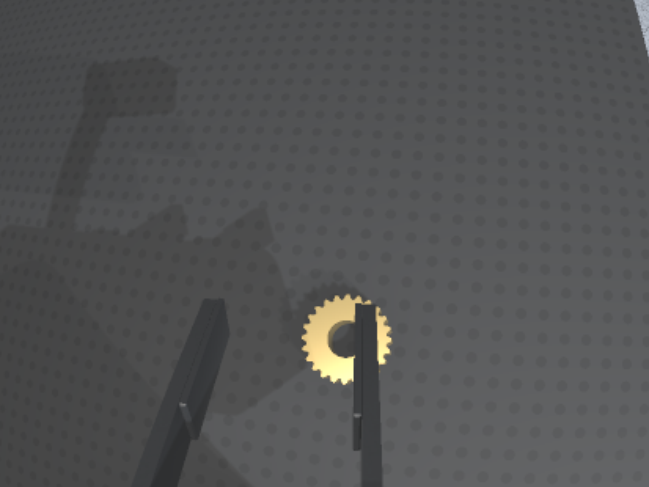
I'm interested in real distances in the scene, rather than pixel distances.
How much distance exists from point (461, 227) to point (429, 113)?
0.054 m

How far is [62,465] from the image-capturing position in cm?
19.2

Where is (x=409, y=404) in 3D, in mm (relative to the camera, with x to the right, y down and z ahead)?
(31, 61, 175)

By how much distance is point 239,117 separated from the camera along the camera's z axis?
0.225m

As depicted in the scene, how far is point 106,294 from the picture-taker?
0.211m

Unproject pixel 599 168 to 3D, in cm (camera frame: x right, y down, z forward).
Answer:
(11.9, -3.1, 18.5)

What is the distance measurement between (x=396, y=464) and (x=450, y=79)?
0.167m

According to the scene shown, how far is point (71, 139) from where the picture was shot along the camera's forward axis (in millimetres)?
243

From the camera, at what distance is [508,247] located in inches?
7.25

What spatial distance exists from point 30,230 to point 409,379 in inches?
8.14

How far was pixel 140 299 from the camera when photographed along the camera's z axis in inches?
8.16

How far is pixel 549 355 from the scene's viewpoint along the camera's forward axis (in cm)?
16.9

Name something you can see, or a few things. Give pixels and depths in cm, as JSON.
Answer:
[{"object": "gear", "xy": [326, 332], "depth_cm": 17.8}]

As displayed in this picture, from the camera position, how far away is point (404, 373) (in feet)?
0.586
